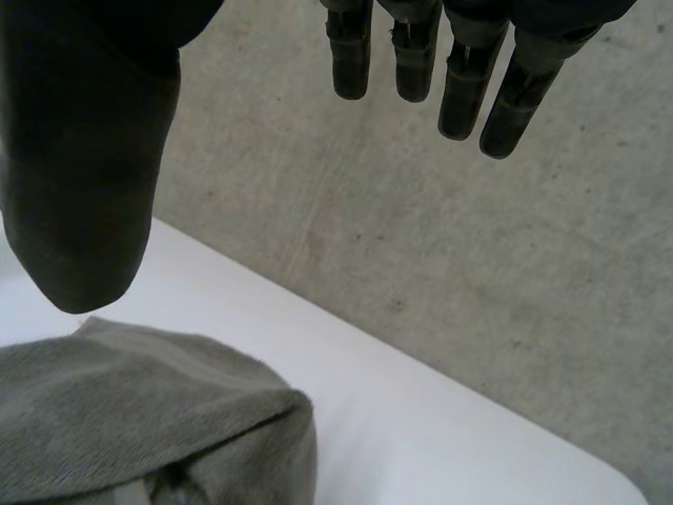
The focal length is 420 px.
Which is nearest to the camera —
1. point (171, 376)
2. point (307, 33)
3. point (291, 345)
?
point (171, 376)

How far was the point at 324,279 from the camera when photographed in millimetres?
765

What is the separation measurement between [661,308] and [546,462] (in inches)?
11.00

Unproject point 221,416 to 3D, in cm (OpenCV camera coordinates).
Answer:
(-8.4, 12.7, 31.3)

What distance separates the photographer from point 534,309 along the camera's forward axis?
654mm

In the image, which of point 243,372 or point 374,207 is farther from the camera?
point 374,207

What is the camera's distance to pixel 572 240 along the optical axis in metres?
0.624

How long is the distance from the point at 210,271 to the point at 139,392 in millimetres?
419

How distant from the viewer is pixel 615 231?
0.604m

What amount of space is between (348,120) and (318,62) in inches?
4.51

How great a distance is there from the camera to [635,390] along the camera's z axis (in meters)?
0.623

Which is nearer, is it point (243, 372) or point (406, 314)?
point (243, 372)

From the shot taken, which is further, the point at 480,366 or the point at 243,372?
the point at 480,366

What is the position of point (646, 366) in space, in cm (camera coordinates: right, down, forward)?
(46.9, 17.6, 61.4)

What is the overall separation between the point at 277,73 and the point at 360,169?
0.233 m

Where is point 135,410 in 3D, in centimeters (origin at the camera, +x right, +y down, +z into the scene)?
(-14.3, 11.7, 29.7)

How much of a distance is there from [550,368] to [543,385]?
31 millimetres

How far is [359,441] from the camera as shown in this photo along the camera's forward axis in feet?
1.517

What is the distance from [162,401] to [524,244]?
55.7 centimetres

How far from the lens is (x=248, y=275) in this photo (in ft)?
2.545

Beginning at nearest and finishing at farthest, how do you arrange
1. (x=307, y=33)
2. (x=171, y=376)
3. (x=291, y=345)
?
1. (x=171, y=376)
2. (x=291, y=345)
3. (x=307, y=33)

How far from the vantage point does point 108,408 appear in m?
0.291

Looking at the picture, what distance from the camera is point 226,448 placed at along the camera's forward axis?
0.300 meters
